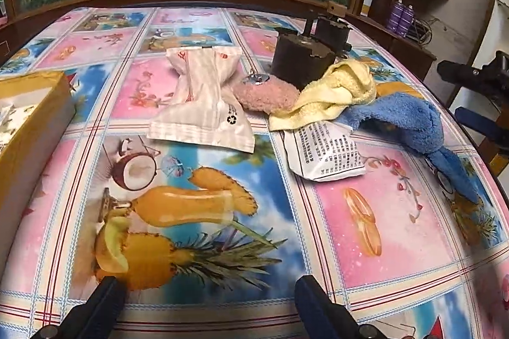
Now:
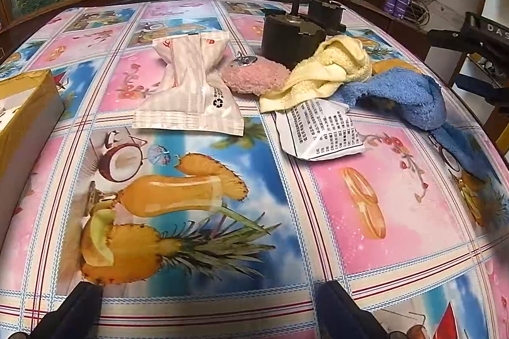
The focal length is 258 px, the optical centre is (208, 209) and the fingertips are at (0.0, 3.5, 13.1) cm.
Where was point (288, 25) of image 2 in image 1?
[301, 47]
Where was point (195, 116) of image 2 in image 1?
[209, 131]
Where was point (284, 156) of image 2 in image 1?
[291, 175]
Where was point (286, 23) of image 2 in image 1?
[299, 45]
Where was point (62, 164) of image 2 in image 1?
[75, 167]
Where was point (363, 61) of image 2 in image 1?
[369, 86]
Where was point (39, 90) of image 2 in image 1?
[54, 91]
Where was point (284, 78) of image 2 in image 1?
[294, 98]
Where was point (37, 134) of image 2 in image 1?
[49, 135]
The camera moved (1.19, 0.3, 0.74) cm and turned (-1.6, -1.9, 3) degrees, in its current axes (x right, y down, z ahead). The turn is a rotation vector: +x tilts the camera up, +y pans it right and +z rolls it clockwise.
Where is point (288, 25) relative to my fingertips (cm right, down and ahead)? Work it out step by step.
Match in image 1: (301, 47)
Lens distortion: too large to triangulate
Estimated depth ≈ 16.5 cm
Right of the camera ≈ 6.6 cm
Down from the camera ≈ -15.1 cm
From the fingertips = (right, down, depth) − fingertips = (6.6, -15.1, 16.5) − (0.0, 3.5, 13.1) = (6.6, -18.6, 3.4) cm
If I closed now, would that point be between the fingertips? no
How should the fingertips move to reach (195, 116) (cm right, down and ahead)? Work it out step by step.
Match in image 1: (209, 131)
Lens distortion: small
With the camera's turn undone = (209, 131) rotated by (1.6, 1.9, -3) degrees = (213, 123)
Parallax in x = 213 − 195 = 18 px
Pixels from centre = 213 − 208 = 5 px
Depth = (focal length × move right − pixels from centre × move ahead) ÷ parallax = (258 × 1.19 − 5 × 0.74) ÷ 18 = (307.02 − 3.7) ÷ 18 = 303.32 ÷ 18 = 16.9 cm
Right of the camera ≈ -0.9 cm
Down from the camera ≈ -6.3 cm
From the fingertips = (right, down, depth) − fingertips = (-0.9, -6.3, 16.9) − (0.0, 3.5, 13.1) = (-0.9, -9.8, 3.8) cm
If I closed now, would that point be between the fingertips? no
